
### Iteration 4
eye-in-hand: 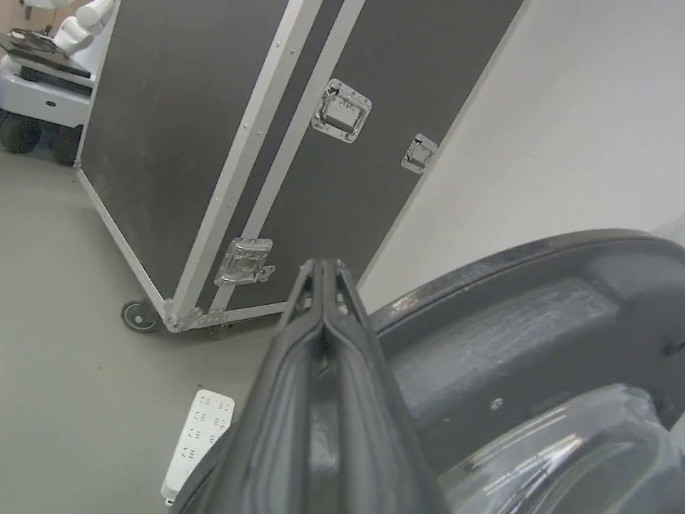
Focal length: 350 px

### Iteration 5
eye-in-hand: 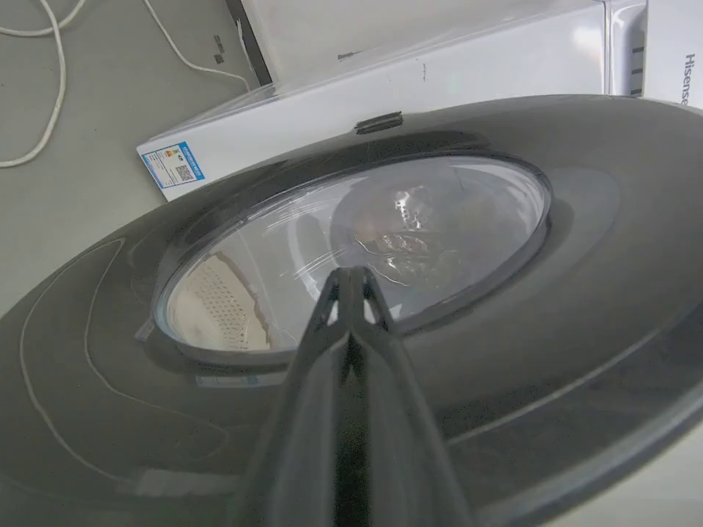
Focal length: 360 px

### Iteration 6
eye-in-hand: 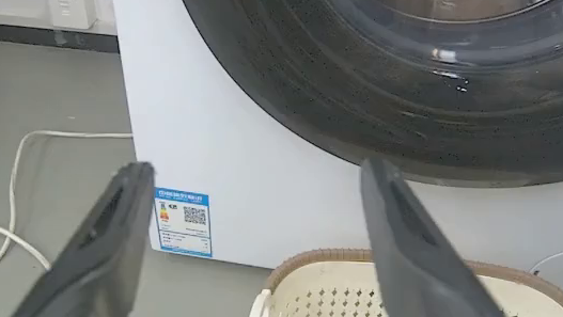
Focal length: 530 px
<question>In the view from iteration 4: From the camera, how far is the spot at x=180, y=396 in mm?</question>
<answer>813 millimetres, roughly.</answer>
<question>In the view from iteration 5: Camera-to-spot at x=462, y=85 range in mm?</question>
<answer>I'd say 432 millimetres.</answer>
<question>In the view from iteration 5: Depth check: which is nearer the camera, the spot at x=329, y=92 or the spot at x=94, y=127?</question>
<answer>That's the spot at x=329, y=92.</answer>
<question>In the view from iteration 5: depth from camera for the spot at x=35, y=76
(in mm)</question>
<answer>Roughly 508 millimetres from the viewpoint.</answer>
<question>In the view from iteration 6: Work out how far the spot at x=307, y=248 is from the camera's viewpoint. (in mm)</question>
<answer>628 millimetres, roughly.</answer>
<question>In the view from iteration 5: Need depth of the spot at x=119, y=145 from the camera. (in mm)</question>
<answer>It's about 624 millimetres away.</answer>
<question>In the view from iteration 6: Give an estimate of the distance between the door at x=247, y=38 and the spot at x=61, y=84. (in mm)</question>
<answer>roughly 767 millimetres</answer>
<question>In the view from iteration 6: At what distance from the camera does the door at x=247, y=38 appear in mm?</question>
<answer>The door at x=247, y=38 sits about 434 millimetres away.</answer>
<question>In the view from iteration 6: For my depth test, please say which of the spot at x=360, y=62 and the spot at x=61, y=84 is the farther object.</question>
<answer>The spot at x=61, y=84 is farther.</answer>
